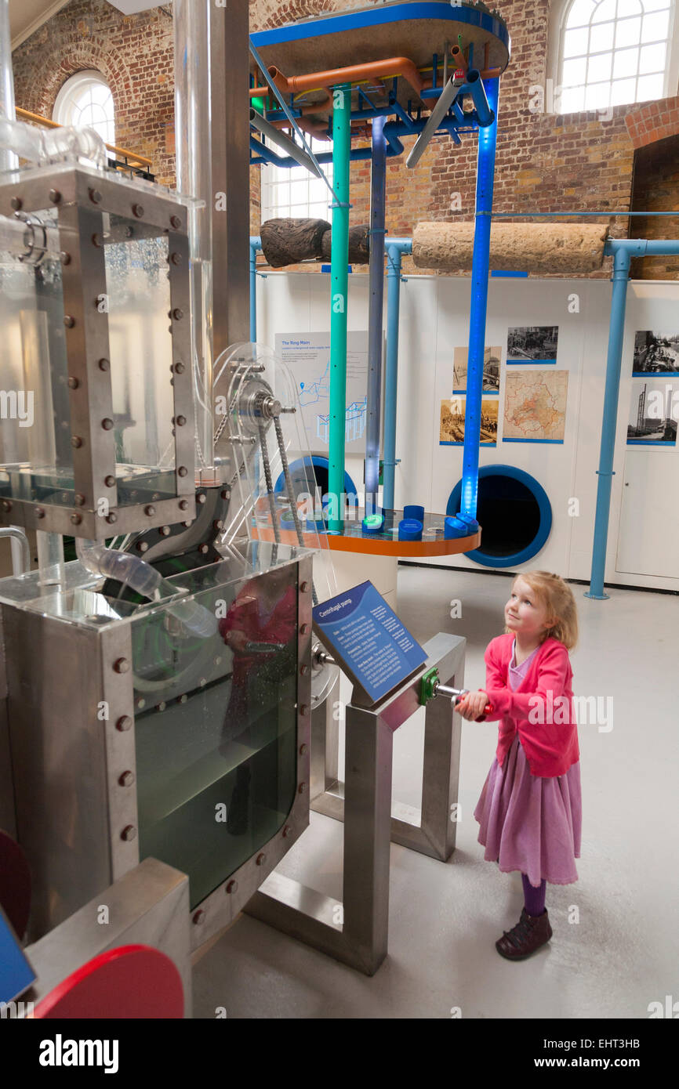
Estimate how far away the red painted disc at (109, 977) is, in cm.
80.0
